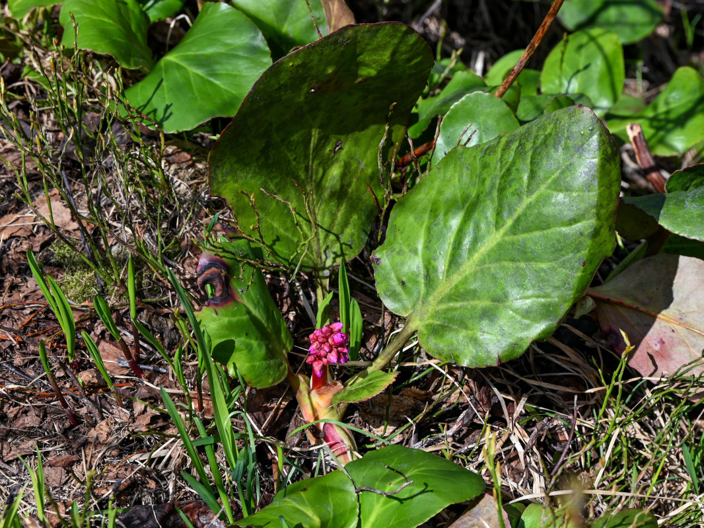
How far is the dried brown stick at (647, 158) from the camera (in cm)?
129.2
